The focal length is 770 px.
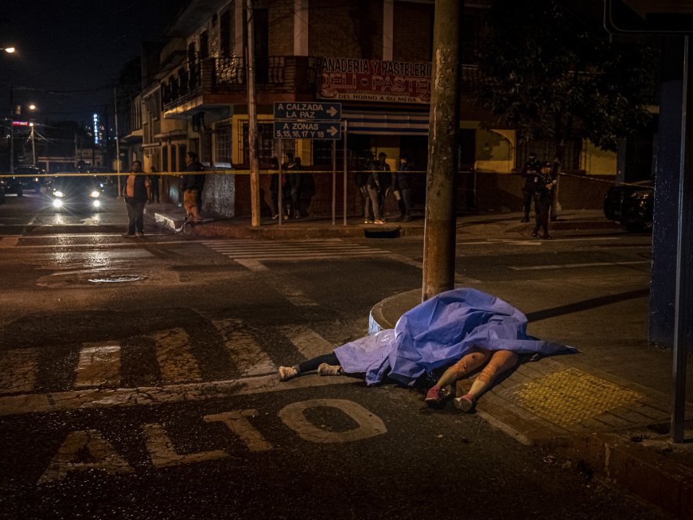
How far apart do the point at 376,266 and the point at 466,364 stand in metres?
7.13

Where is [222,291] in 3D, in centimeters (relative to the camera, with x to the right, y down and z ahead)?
(-170, 44, 1060)

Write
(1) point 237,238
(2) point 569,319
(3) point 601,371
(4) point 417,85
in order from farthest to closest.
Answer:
(4) point 417,85
(1) point 237,238
(2) point 569,319
(3) point 601,371

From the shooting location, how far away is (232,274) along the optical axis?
40.0 ft

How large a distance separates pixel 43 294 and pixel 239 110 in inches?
558

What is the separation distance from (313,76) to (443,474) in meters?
19.8

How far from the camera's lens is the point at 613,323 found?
7.90 metres

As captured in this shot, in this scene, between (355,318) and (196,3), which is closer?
(355,318)

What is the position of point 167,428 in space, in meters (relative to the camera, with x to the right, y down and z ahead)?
(-1.23, 1.16, 5.32)

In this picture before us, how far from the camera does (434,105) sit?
764 cm

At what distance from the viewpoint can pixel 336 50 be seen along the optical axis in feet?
77.2

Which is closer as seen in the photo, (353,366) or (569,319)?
(353,366)

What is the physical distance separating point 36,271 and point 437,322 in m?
8.39

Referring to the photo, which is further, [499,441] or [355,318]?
[355,318]

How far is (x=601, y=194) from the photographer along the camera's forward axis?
84.2 feet

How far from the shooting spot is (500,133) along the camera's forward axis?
25.3 meters

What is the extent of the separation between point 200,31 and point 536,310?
25.4 metres

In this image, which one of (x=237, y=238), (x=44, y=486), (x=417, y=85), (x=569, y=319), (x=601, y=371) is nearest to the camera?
(x=44, y=486)

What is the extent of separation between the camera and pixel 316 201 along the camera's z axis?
23707 mm

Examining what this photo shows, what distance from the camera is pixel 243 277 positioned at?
1186 cm

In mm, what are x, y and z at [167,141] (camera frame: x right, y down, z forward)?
(-8705, -5767, 37716)

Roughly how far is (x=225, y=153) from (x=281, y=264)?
1411cm

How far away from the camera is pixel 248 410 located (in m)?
5.74
